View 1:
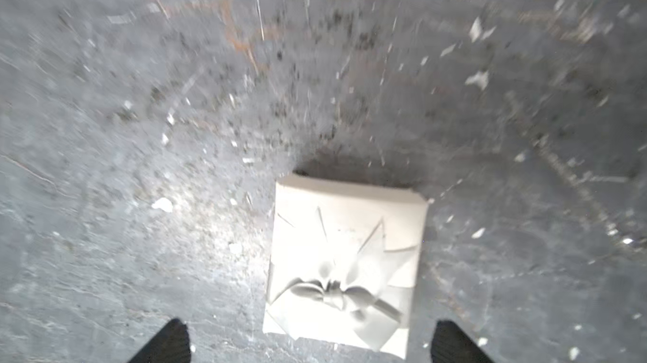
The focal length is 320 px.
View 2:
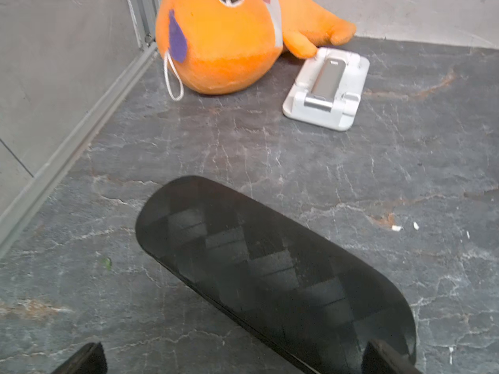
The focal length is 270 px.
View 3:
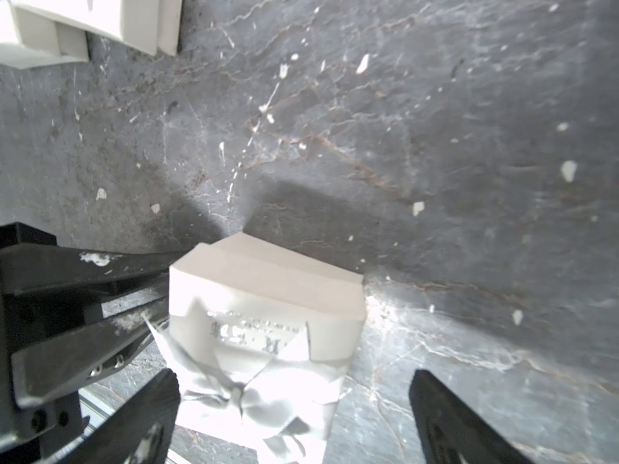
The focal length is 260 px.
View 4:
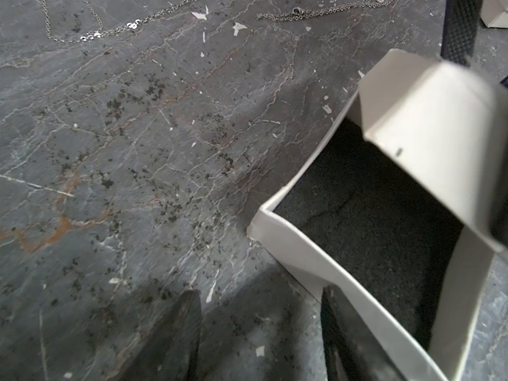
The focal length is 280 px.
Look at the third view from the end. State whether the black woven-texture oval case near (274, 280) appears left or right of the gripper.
Right.

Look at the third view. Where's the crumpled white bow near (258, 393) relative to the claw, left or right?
Left.

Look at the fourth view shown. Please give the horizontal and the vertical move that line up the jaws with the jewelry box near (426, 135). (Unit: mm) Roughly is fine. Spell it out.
Right thirty-eight millimetres, then up sixty-one millimetres.

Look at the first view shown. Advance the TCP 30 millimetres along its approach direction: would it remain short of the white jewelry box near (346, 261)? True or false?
True.

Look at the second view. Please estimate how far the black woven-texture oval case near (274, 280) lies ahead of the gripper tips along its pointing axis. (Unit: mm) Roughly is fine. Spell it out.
Forty-seven millimetres.

